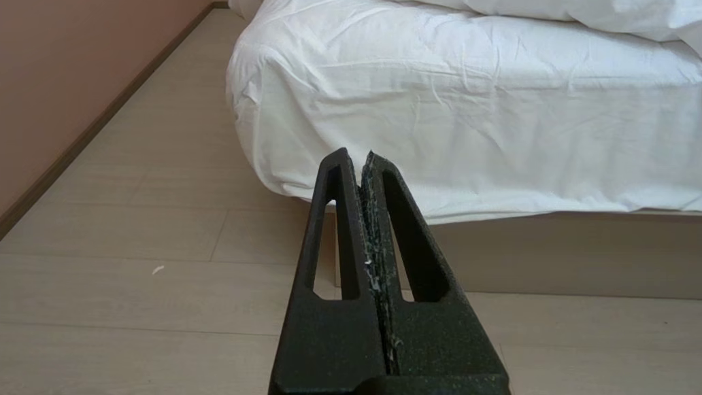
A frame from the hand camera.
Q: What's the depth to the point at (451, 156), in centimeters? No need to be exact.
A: The camera is 72 cm from the point at (451, 156).
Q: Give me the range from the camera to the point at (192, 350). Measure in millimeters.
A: About 857 mm.
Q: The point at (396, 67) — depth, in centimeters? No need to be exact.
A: Maybe 65 cm.
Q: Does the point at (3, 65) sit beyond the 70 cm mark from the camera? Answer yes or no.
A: yes
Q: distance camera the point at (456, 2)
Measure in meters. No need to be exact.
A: Somewhere near 0.72 m.
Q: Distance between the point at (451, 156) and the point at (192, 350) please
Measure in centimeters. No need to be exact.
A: roughly 62 cm
